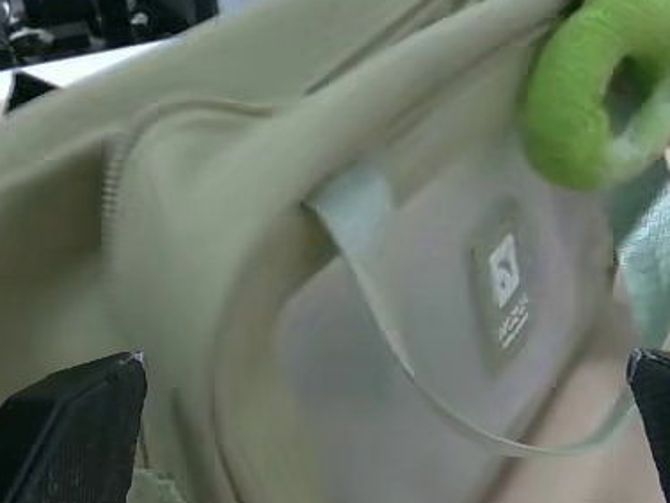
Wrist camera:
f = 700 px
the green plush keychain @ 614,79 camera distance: 20.5 centimeters
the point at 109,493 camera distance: 8.4 centimeters
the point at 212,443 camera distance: 11.5 centimeters
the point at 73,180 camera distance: 12.5 centimeters
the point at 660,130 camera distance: 20.4 centimeters
